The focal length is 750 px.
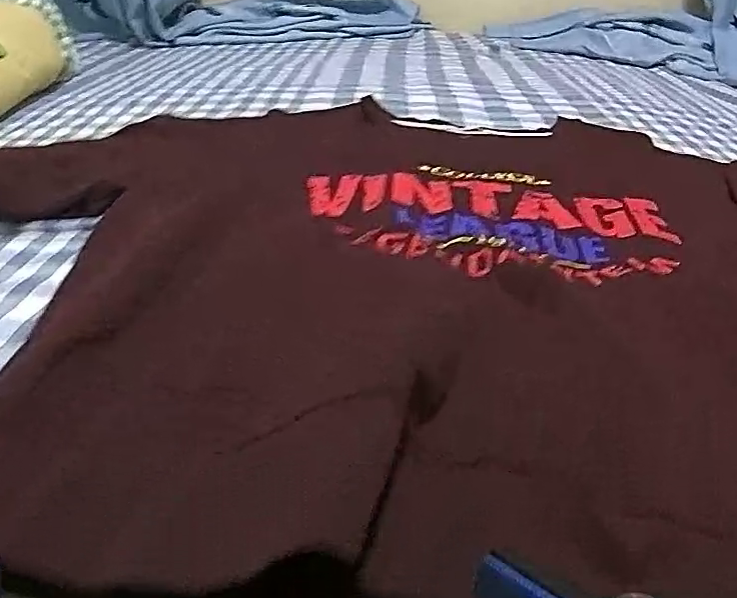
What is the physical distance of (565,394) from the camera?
12.56 inches

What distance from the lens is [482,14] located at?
1.608 metres

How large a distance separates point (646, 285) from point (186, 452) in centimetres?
29.3

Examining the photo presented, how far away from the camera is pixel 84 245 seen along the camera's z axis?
1.433 ft

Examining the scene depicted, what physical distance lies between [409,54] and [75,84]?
1.852ft

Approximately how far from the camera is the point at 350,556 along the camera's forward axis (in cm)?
21.1

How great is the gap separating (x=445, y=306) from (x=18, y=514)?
214 millimetres

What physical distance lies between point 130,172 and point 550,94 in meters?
0.653

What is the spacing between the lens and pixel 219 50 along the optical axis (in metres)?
1.331

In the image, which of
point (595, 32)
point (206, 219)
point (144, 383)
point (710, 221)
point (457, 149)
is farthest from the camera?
point (595, 32)

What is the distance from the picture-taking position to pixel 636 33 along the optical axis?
4.660ft

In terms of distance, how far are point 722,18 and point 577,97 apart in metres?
0.634

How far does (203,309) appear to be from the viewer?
1.164 feet

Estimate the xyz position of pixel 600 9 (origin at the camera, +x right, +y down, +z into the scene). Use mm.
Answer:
(521, -633, 1486)

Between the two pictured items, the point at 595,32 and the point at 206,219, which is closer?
the point at 206,219

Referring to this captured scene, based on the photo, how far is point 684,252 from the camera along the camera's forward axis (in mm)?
486

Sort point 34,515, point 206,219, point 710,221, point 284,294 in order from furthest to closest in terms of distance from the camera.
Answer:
point 710,221 > point 206,219 > point 284,294 > point 34,515

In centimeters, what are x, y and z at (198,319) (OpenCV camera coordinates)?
(-8.0, 0.9, 34.5)

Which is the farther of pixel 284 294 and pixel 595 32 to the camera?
pixel 595 32

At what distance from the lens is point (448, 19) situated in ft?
5.310

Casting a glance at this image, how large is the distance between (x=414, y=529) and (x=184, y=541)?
0.079 meters

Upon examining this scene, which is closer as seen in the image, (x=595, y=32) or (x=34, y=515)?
(x=34, y=515)

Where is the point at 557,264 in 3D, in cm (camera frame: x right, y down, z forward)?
(11.9, -2.3, 45.9)
